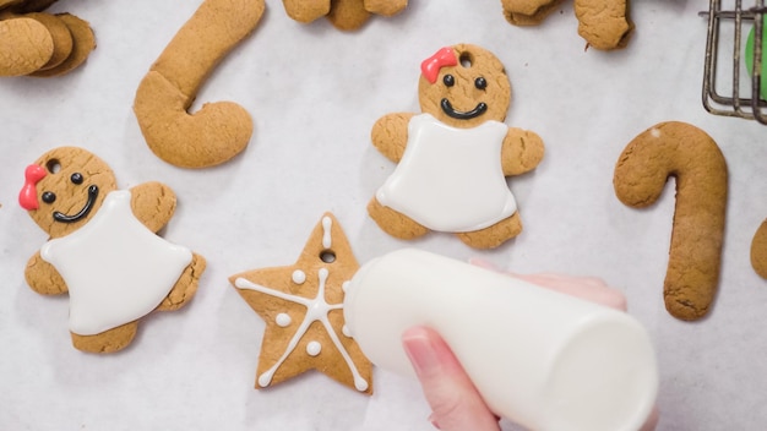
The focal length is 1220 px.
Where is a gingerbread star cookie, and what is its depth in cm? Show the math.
Position in the image: (308, 312)
Edge pixels: (310, 369), (322, 216)
Apparent size = sqrt((322 - 310)**2 + (369 - 216)**2) = 153 px
Physical size ~ 6.9 cm
Depth = focal length * physical size / apparent size = 1220 * 6.9 / 153 = 55.0 cm
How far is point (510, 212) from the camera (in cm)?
54.0
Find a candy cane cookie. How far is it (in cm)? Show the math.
Position in the image: (689, 207)
Edge pixels: (664, 124), (703, 315)
Apparent size = sqrt((703 - 664)**2 + (315 - 124)**2) = 195 px
Physical size ~ 8.5 cm
Depth = focal length * physical size / apparent size = 1220 * 8.5 / 195 = 53.2 cm
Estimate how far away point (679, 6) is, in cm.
54.2
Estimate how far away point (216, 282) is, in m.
0.561
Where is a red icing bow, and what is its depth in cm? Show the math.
Position in the image: (30, 186)
Edge pixels: (26, 208), (36, 164)
Apparent size = sqrt((36 - 26)**2 + (208 - 164)**2) = 45 px
Physical size ~ 2.0 cm
Depth = focal length * physical size / apparent size = 1220 * 2.0 / 45 = 54.2 cm
